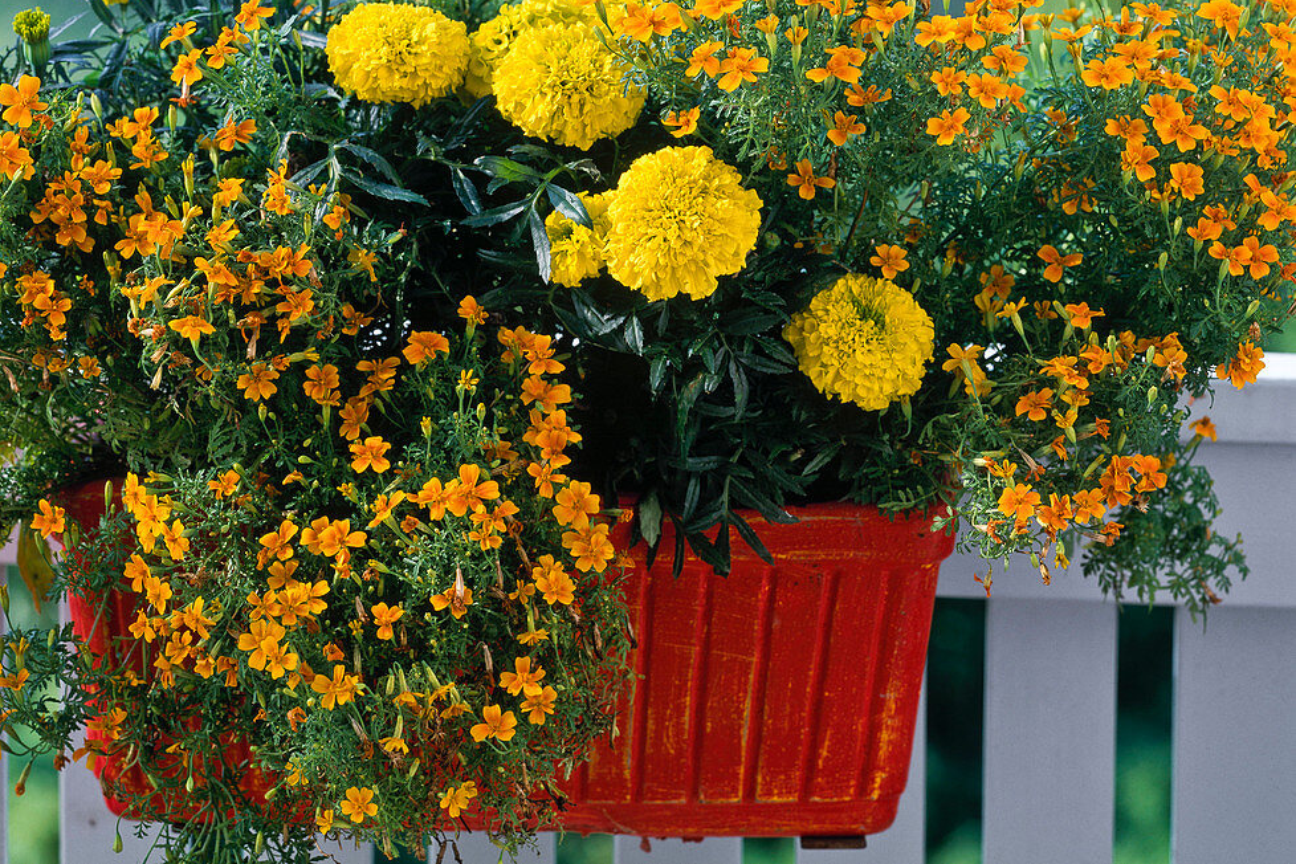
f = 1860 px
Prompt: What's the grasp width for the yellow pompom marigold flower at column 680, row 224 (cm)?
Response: I'd estimate 7.0 cm.

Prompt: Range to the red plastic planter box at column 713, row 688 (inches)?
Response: Its depth is about 36.9 in.

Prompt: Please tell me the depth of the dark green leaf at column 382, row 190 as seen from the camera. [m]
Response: Estimated at 0.865 m.

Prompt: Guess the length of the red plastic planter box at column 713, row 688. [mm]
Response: Maybe 422 mm.

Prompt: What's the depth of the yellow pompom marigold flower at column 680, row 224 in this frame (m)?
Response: The camera is 0.803 m from the yellow pompom marigold flower at column 680, row 224.

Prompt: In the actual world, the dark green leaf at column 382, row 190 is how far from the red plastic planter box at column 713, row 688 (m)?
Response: About 0.304 m apart.

